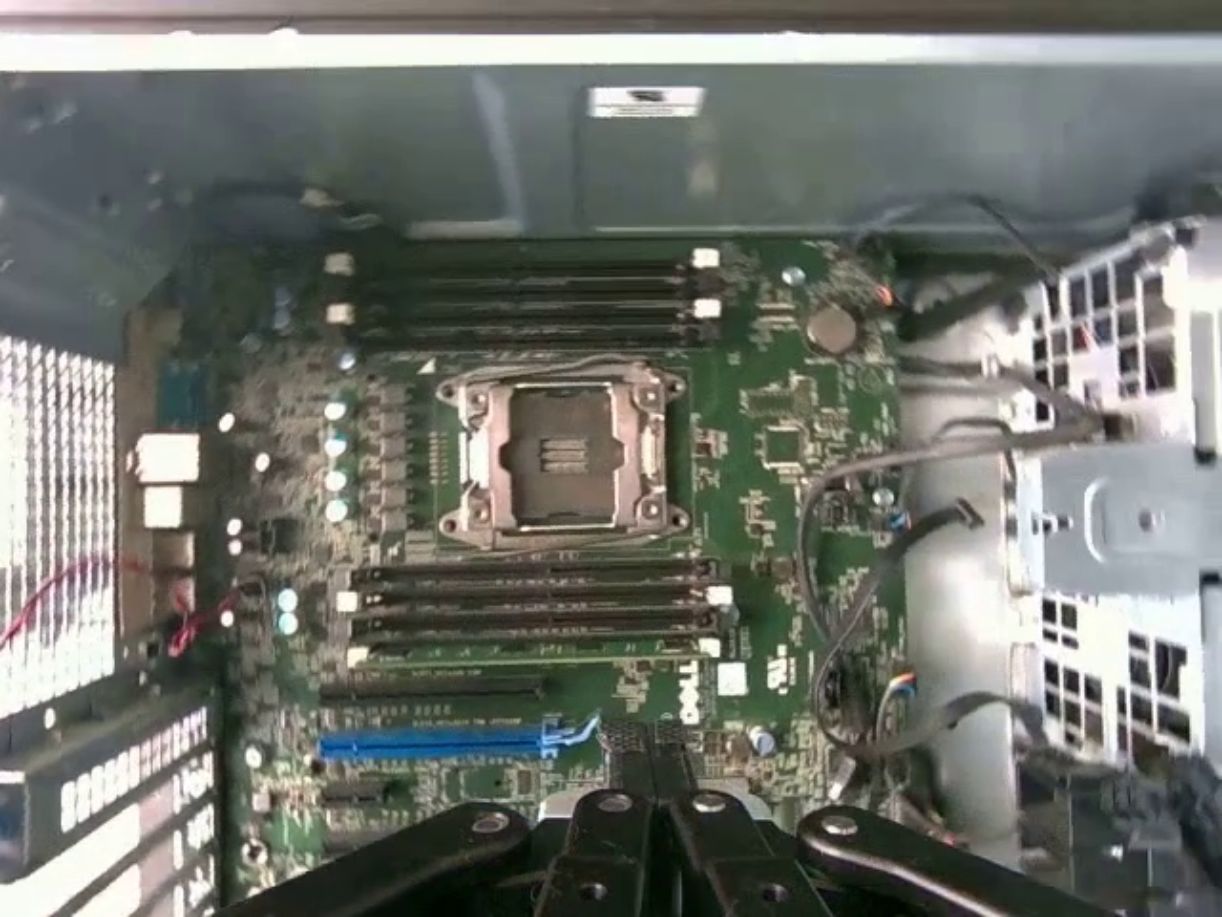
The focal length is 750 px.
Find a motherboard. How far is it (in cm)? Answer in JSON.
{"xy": [510, 469], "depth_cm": 31.2}
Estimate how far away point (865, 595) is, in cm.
29.3
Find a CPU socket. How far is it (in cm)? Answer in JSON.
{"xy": [562, 440], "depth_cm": 31.4}
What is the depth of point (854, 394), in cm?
32.1
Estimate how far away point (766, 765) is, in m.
0.314
